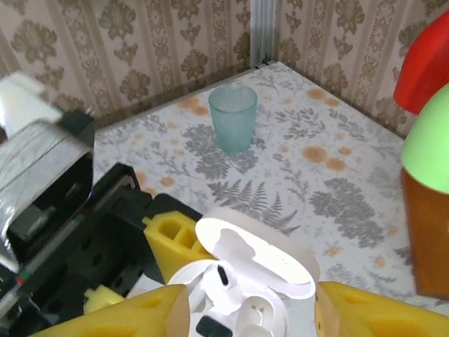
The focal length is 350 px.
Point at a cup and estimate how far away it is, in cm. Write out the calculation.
Location: (232, 101)
Edge pixels: (233, 83), (233, 153)
Span in pixels = 153 − 83 = 70 px
Actual span ≈ 11.7 cm
Distance = focal length × actual span / span in pixels = 350 × 11.7 / 70 = 58.5 cm
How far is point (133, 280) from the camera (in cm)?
21.2
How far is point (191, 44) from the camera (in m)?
0.744
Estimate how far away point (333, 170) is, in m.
0.574
